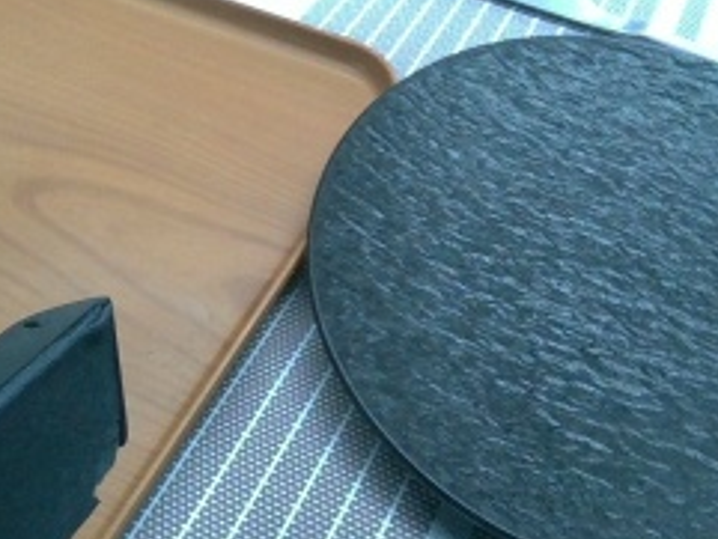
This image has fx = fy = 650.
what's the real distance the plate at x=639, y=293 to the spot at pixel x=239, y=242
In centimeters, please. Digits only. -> 14.1
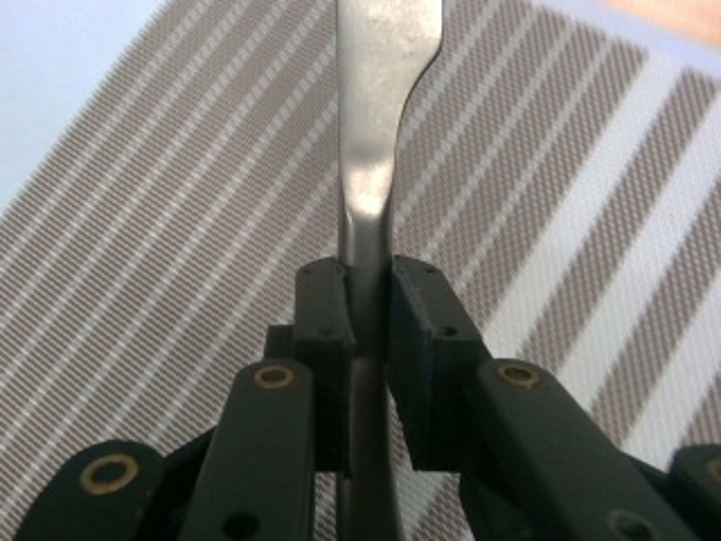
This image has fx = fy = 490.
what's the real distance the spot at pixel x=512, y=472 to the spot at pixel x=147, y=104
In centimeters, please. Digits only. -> 16.1
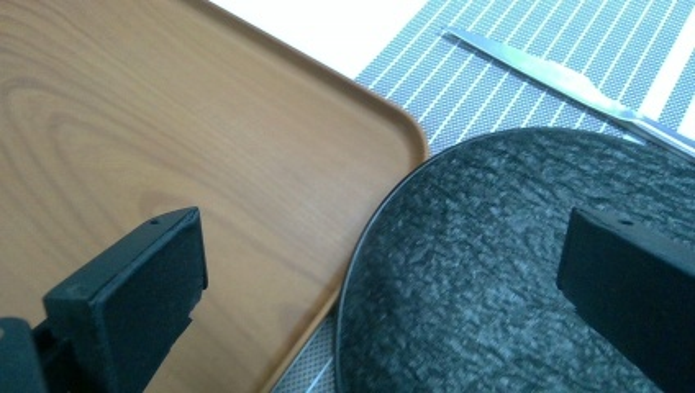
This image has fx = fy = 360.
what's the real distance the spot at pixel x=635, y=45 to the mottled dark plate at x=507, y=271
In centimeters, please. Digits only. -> 19.3
